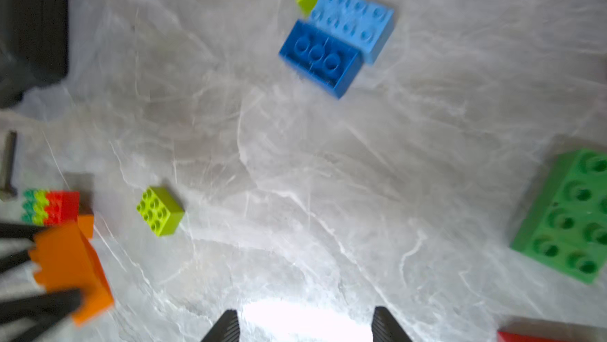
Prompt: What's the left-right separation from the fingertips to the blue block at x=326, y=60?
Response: right 2.1cm

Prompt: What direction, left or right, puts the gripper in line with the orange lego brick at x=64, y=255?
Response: left

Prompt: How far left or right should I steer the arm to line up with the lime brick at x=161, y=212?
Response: left 15.1cm

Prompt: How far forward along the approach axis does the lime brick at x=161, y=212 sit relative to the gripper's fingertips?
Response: 15.2cm

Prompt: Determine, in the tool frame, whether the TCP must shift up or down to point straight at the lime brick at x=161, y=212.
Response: down

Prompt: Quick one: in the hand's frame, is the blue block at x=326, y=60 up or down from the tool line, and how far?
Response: up 9.2cm

